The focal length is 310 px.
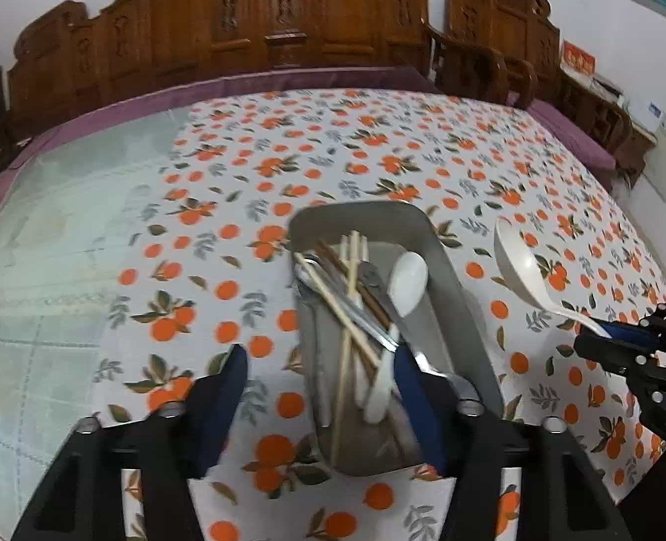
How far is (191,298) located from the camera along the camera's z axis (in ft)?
0.85

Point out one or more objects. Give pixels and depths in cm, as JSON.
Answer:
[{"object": "white ladle", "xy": [520, 272], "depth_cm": 16.3}, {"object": "white spoon", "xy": [409, 277], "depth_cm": 25.9}, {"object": "metal tray", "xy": [451, 304], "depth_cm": 22.7}]

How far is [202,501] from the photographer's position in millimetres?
155

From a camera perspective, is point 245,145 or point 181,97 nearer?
point 245,145

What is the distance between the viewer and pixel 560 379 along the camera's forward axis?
218 millimetres

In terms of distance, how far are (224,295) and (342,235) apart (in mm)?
120

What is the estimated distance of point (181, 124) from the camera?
472 mm

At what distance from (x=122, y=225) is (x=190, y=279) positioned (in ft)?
0.50

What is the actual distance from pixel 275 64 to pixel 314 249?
1.09 m

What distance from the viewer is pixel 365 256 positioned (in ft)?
0.91

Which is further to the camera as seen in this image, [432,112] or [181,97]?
[181,97]

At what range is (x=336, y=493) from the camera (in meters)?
0.17

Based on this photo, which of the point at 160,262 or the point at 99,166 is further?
the point at 99,166

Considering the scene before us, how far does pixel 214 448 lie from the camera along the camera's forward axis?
0.07 meters

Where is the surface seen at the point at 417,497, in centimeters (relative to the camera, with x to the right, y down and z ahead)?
(6.2, 16.1, 16.6)

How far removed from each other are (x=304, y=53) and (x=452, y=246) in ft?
3.62

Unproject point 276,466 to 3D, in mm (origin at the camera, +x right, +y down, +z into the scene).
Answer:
(-38, 137, 179)

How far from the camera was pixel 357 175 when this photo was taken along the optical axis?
0.38m
